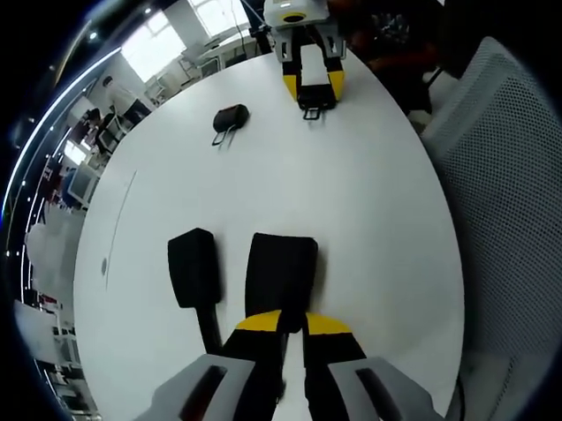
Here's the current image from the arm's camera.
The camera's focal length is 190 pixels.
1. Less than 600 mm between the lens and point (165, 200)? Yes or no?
yes
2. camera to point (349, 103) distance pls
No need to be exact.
Estimated at 230 mm.
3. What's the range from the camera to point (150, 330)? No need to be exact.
About 173 mm.
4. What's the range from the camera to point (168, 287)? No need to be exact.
Somewhere near 191 mm.
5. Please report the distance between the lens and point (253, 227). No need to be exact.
Depth: 188 mm.
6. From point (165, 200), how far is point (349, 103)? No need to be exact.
My estimate is 317 mm.
